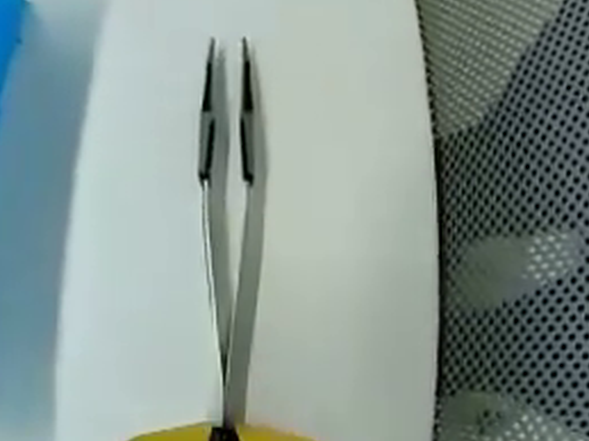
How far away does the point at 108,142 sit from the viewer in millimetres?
136

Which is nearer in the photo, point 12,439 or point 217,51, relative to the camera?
point 12,439

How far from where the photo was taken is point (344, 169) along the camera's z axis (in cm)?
14.5

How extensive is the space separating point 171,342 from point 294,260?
0.138 feet

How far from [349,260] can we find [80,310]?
0.079 metres

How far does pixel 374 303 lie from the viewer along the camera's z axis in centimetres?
13.9

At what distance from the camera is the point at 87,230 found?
13.1 cm

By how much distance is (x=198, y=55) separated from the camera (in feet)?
0.479

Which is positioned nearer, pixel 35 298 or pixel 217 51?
pixel 35 298

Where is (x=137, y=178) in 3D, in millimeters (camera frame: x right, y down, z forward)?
(-46, -12, 136)

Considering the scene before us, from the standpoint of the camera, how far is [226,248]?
0.445 feet

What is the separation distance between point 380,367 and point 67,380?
0.091m

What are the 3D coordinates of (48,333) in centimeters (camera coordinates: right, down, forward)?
(-7.0, 3.4, 12.4)

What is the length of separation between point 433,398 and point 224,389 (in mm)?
63

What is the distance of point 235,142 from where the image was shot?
0.142 m

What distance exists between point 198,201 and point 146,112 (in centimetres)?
3.3

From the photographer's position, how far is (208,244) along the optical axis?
13.5 centimetres

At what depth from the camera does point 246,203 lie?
0.139 metres

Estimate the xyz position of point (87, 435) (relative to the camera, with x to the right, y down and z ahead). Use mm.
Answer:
(-58, 64, 120)

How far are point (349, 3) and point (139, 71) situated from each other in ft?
0.253
